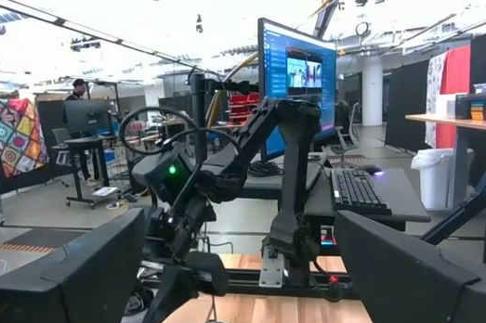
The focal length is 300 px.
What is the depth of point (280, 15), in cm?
457.4
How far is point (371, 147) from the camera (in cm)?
520.0
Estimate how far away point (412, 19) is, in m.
4.892
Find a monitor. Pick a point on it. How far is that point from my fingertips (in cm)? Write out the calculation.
Where the fingertips would meet: at (241, 222), depth: about 11.0 cm
Monitor: at (87, 111), depth: about 399.6 cm
Ahead = object depth - fingertip depth = 399.6 - 11.0 = 388.6 cm
Right of the fingertips: about -168.7 cm
Down from the fingertips: about -79.3 cm
Distance = sqrt(ahead^2 + right^2 + down^2) = sqrt(388.6^2 + (-168.7)^2 + (-79.3)^2) = 431.0 cm
